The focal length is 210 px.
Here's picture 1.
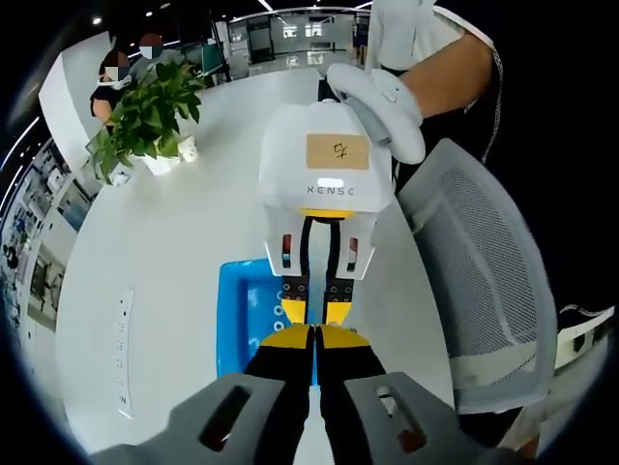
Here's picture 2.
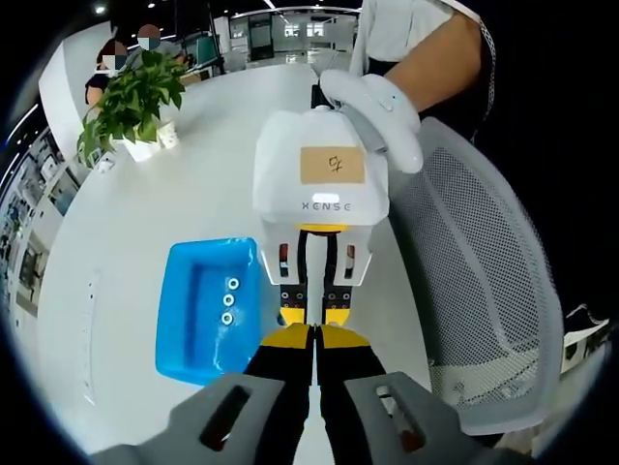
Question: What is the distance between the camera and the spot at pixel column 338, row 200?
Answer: 0.076 m

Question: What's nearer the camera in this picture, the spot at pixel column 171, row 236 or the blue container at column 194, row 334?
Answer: the blue container at column 194, row 334

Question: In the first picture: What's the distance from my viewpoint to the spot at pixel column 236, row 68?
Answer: 2.786 m

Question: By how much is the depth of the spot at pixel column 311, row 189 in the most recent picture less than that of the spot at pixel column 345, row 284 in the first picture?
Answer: 0.084 m

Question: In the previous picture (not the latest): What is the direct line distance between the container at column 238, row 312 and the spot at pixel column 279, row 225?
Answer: 0.191 m

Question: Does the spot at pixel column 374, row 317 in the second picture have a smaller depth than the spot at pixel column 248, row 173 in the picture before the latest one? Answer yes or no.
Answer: yes

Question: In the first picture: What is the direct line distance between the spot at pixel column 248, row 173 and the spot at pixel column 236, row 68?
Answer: 4.063 m

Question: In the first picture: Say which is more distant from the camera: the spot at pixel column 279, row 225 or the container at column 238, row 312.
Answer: the container at column 238, row 312

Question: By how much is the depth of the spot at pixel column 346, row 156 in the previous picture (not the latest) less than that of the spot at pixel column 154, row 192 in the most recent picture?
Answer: 0.280 m

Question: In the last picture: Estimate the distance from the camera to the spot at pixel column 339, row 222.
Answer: 0.082 m

